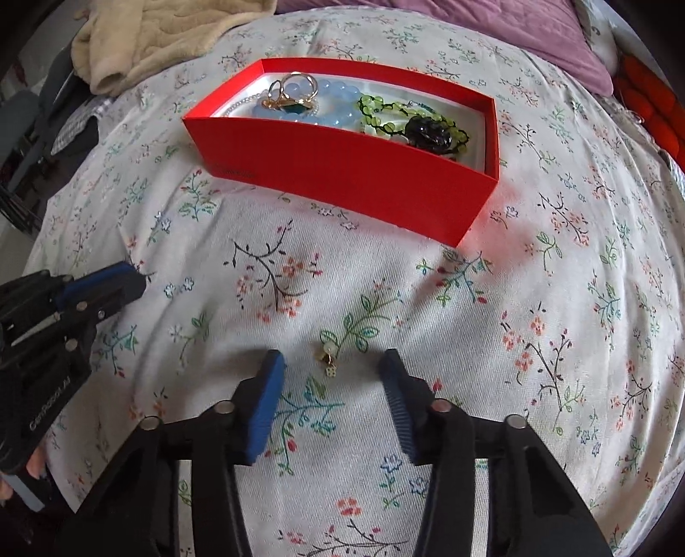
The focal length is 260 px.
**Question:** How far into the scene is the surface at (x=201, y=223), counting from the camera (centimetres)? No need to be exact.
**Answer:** 15 cm

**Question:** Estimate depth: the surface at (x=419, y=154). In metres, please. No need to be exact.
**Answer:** 0.10 m

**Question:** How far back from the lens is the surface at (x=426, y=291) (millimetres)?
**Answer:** 127 mm

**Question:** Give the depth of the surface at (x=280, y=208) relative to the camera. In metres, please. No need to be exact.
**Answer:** 0.15 m

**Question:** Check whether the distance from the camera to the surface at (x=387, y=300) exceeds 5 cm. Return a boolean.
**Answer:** True

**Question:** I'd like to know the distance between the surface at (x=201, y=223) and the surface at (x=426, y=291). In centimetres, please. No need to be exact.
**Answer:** 14 cm

